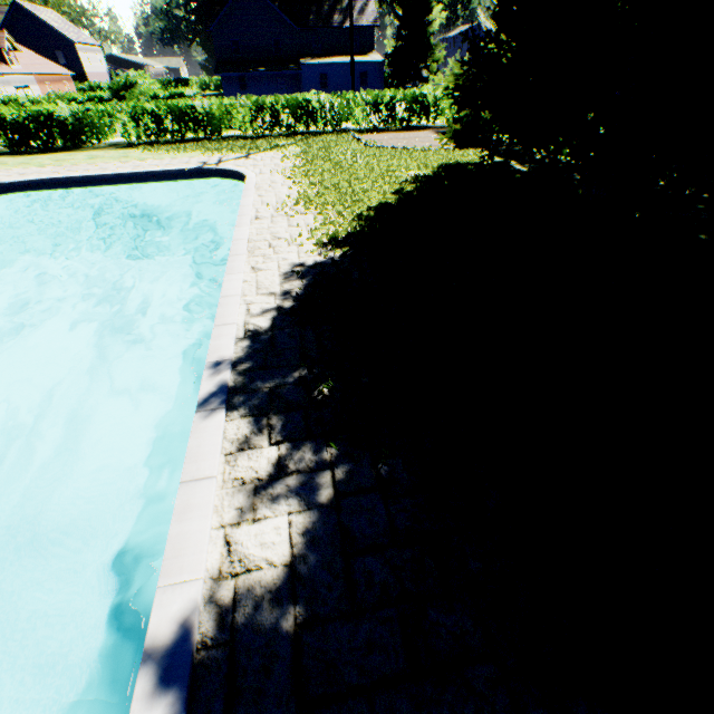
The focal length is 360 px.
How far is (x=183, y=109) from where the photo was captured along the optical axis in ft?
62.7

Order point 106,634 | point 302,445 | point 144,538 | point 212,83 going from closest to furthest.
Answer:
point 302,445, point 106,634, point 144,538, point 212,83

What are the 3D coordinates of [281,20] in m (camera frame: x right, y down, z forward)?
(-9.16, -40.90, 43.41)

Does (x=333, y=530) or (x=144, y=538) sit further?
(x=144, y=538)

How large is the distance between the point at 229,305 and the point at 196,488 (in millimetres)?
3134

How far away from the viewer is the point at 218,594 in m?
2.47

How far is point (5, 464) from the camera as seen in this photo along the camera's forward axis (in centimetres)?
624

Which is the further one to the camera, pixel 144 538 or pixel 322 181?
pixel 322 181

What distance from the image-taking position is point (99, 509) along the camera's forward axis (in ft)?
17.9

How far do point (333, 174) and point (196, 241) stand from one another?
7.03 metres

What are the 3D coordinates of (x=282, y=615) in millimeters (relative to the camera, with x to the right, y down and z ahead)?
(-492, 1711, 2365)

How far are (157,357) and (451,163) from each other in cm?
1156

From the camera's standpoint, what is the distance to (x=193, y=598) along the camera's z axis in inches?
95.3

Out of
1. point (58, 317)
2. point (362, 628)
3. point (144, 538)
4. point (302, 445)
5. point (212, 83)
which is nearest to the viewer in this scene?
point (362, 628)

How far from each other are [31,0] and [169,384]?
10529cm

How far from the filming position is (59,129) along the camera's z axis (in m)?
18.0

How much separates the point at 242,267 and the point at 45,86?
2372 inches

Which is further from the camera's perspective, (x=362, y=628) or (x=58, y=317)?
(x=58, y=317)

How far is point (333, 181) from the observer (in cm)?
1130

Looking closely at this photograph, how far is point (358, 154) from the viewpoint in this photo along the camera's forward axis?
48.9 feet

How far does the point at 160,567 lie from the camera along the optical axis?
15.5ft

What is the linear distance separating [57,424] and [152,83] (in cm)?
4557

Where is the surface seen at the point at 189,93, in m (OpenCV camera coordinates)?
(-14.61, -22.96, 31.06)
